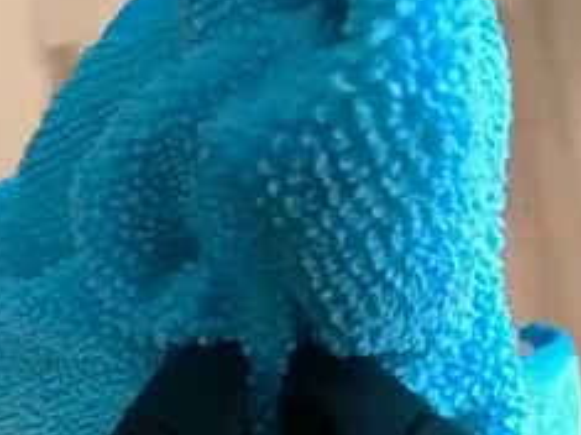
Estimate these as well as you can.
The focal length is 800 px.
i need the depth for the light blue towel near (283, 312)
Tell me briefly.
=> The light blue towel near (283, 312) appears at a camera distance of 3.7 inches.
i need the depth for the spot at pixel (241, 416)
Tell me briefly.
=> The spot at pixel (241, 416) appears at a camera distance of 3.0 inches.
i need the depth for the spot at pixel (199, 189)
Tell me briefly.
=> The spot at pixel (199, 189) appears at a camera distance of 3.7 inches.
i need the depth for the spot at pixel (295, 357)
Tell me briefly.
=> The spot at pixel (295, 357) appears at a camera distance of 3.6 inches.
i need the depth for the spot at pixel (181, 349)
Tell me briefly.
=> The spot at pixel (181, 349) appears at a camera distance of 3.6 inches.
